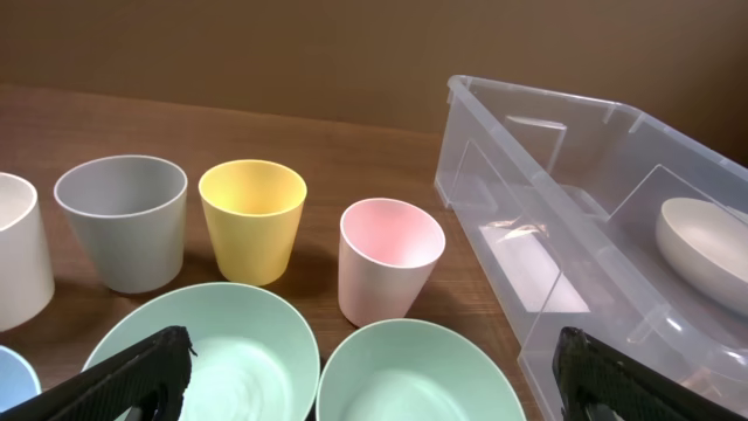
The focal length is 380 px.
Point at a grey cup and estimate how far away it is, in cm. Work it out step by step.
Position in the image: (120, 194)
Edge pixels: (120, 156), (120, 291)
Span in pixels = 291 - 156 = 135 px
Actual span: about 10.0 cm
Distance from the camera = focal length * actual span / span in pixels = 380 * 10.0 / 135 = 28.1 cm
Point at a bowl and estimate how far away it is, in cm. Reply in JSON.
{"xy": [409, 372], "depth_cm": 26.3}
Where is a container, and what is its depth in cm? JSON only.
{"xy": [562, 170], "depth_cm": 55.0}
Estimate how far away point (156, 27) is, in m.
0.492
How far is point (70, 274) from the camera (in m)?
0.284
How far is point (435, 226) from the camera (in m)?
0.283
